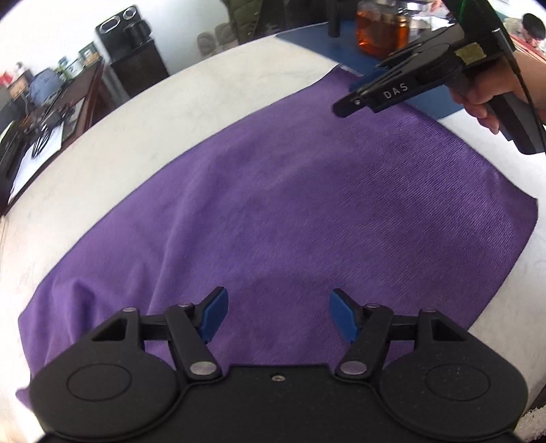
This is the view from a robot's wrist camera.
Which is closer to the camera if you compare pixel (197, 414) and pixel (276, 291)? pixel (197, 414)
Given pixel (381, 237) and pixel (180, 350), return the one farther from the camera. pixel (381, 237)
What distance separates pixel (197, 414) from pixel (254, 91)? 32.8 cm
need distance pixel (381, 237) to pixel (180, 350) 14.8 cm
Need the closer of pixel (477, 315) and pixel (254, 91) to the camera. pixel (477, 315)
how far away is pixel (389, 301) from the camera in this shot 14.8 cm
